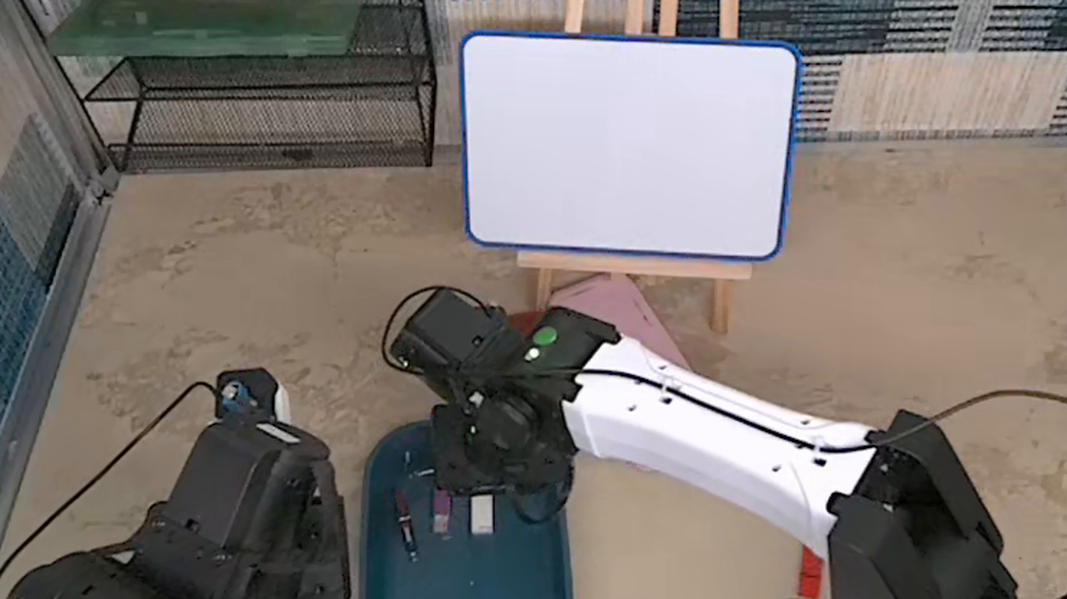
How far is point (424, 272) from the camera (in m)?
1.136
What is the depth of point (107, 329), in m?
1.091
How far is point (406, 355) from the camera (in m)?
0.747
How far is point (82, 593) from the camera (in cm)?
47.6
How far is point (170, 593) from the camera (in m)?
0.516
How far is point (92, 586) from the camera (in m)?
0.480
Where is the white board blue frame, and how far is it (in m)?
(708, 167), 0.975 m
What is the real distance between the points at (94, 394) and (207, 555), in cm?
60.4
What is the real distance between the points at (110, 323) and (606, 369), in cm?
65.5
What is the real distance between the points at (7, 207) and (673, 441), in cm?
80.3
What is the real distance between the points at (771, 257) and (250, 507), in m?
0.613
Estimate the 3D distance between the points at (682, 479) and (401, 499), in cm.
40.1
